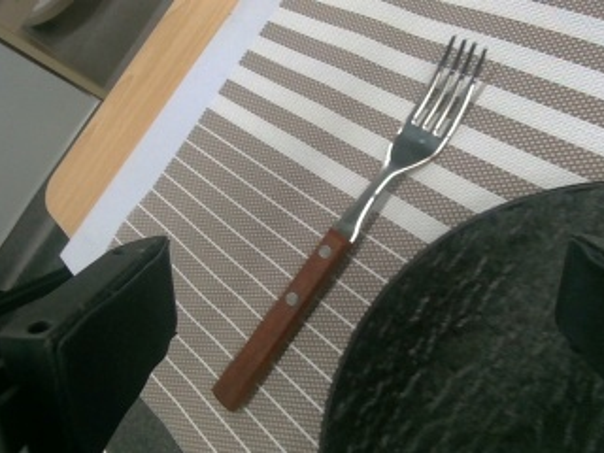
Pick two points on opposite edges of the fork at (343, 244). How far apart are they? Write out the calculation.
Physical size ≈ 20.8 cm
Opposite edges: (230, 410), (474, 54)
Size in pixels = sqrt((474 - 230)^2 + (410 - 54)^2) = 432 px
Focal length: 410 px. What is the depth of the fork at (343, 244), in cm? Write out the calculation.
Distance = focal length * physical size / size in pixels = 410 * 20.8 / 432 = 19.7 cm
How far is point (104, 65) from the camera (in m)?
1.32
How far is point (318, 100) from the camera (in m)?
0.23
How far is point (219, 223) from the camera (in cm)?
23.3
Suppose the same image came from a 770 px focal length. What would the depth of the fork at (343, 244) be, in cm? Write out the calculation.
Distance = focal length * physical size / size in pixels = 770 * 20.8 / 432 = 37.1 cm
